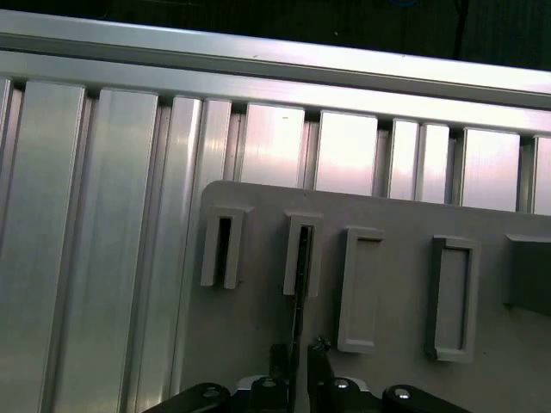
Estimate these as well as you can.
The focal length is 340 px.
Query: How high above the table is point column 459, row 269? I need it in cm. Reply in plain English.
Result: Its height is 1.6 centimeters.
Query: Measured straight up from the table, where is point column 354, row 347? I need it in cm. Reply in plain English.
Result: It's 1.8 centimeters up.
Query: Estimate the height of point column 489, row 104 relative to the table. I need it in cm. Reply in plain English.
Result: Its height is 0.0 centimeters.
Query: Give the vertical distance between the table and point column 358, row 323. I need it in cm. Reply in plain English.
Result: It's 1.6 centimeters up.
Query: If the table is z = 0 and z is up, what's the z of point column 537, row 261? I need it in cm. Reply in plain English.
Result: It's 2.8 centimeters up.
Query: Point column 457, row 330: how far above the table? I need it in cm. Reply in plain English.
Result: It's 1.7 centimeters up.
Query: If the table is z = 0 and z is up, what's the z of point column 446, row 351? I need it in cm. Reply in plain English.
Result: Its height is 1.9 centimeters.
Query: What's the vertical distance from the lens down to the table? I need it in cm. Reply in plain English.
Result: It's 17.9 centimeters up.
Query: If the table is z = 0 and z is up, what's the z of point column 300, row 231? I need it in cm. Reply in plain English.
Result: Its height is 1.8 centimeters.
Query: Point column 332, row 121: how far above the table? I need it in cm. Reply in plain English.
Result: Its height is 0.0 centimeters.
